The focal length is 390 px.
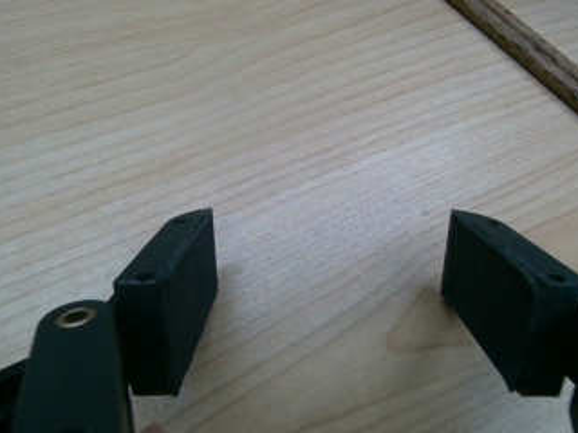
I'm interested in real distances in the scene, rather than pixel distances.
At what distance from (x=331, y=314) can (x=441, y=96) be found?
0.312 ft

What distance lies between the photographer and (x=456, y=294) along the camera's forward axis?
3.65 inches

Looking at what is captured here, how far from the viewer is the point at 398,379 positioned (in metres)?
0.096

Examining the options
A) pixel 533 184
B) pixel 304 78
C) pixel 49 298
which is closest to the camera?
pixel 49 298

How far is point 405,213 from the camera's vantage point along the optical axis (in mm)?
121

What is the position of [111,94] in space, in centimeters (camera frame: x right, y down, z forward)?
(-6.5, -4.5, 14.3)

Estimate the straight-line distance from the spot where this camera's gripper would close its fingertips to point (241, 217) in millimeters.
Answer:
27

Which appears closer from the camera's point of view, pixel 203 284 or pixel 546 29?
pixel 203 284

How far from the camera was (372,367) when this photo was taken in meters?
0.098

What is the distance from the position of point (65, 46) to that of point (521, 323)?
0.180 metres

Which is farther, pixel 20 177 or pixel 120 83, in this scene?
pixel 120 83

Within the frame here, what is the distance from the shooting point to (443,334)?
0.335 ft

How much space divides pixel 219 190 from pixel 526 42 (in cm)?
13.8

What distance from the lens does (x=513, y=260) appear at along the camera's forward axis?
2.75 inches

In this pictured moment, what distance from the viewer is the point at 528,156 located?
0.133 meters

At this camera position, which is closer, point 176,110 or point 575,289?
point 575,289

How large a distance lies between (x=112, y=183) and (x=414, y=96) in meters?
0.110

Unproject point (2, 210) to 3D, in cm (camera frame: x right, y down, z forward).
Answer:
(-8.6, -0.2, 11.8)

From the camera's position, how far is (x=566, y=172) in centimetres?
13.0

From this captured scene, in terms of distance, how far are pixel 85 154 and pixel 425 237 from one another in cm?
11.2

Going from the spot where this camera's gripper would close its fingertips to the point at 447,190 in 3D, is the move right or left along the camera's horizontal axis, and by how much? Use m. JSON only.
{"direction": "right", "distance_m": 0.040}

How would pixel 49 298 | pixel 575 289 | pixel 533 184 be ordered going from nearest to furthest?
pixel 575 289 < pixel 49 298 < pixel 533 184

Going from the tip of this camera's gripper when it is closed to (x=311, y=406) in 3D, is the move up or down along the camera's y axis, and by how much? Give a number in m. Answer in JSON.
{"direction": "down", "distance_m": 0.038}

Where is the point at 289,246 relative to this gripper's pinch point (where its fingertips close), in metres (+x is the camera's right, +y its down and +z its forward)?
(-0.010, 0.001, 0.001)

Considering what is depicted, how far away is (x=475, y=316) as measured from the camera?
0.081 meters

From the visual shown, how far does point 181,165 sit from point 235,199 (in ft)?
0.074

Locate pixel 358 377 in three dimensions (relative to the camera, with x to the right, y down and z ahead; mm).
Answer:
(17, 40, 97)
